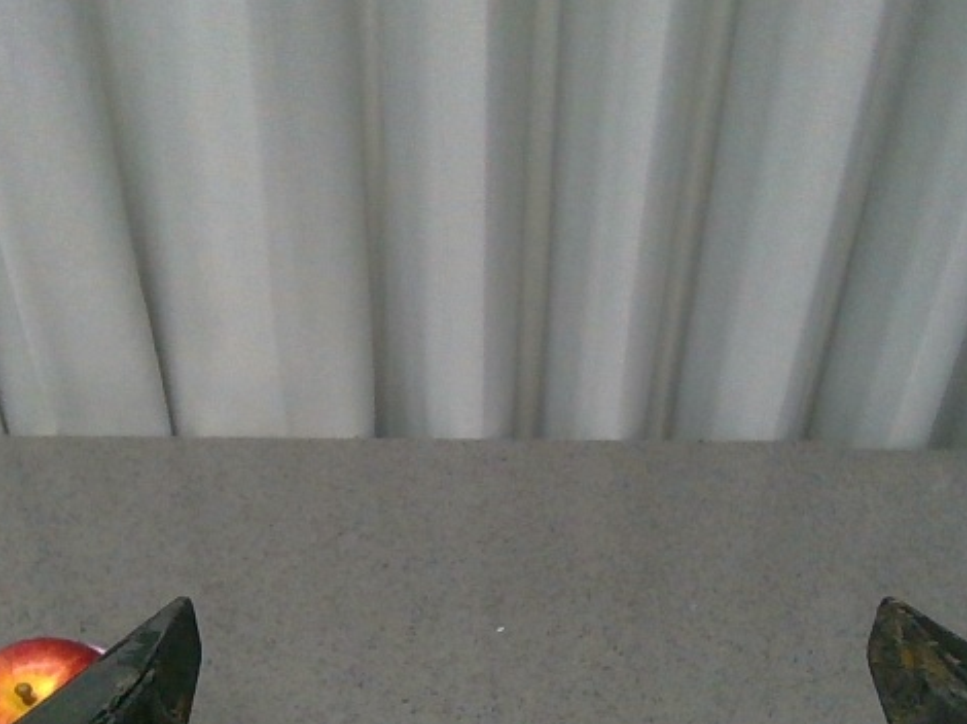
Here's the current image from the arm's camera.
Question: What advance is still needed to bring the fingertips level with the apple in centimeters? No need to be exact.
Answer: Around 17 centimetres to go.

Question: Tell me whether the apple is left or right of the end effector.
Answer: Left!

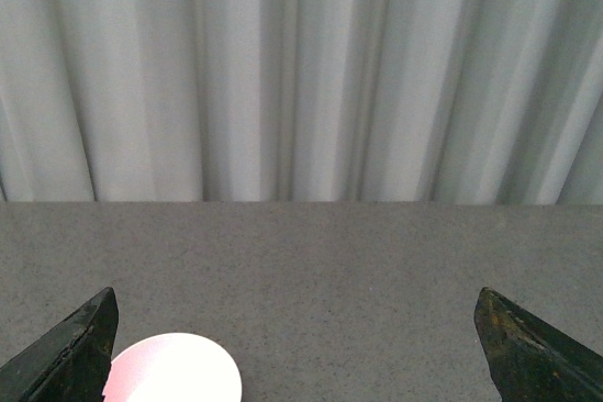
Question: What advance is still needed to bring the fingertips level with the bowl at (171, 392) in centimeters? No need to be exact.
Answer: Around 19 centimetres to go.

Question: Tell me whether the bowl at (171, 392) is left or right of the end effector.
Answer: Left!

